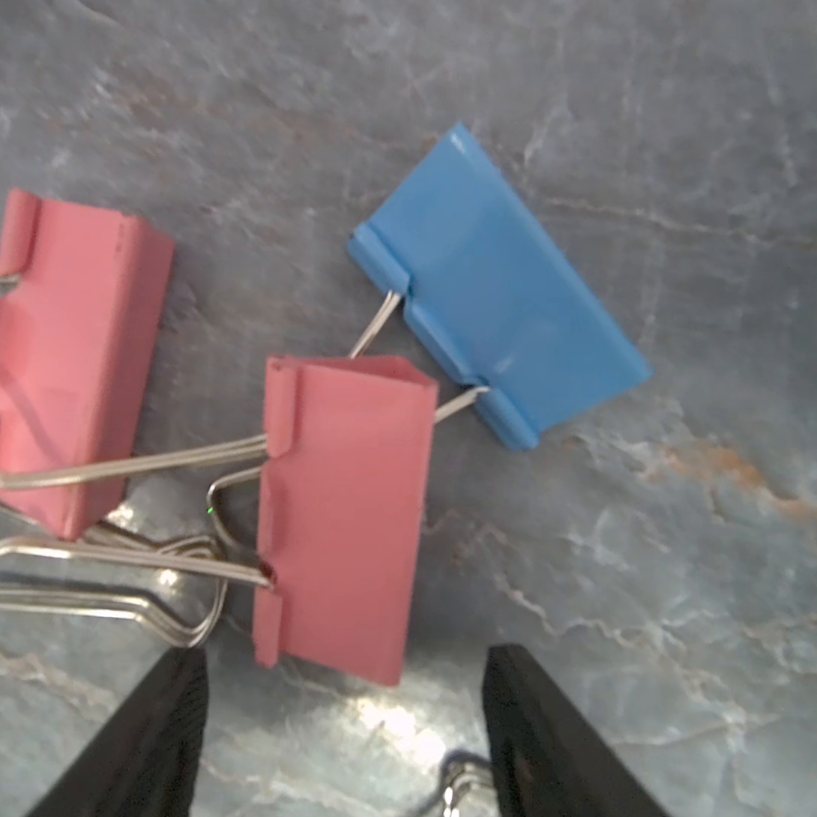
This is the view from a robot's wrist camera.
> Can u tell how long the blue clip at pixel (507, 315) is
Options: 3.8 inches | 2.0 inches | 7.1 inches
2.0 inches
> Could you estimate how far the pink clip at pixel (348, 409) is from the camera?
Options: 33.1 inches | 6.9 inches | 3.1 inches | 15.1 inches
3.1 inches
